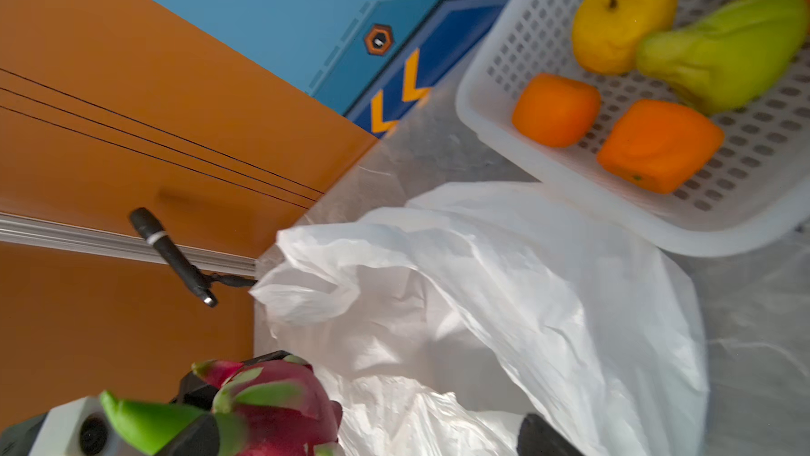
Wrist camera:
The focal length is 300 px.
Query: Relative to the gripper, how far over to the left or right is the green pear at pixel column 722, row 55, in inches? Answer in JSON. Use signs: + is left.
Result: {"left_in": -9.7}
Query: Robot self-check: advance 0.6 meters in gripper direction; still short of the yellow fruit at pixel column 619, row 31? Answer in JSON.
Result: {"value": false}
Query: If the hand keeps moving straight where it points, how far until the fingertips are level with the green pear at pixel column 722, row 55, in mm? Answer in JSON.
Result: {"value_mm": 180}
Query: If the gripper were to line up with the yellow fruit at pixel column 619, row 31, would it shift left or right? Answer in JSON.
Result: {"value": "right"}
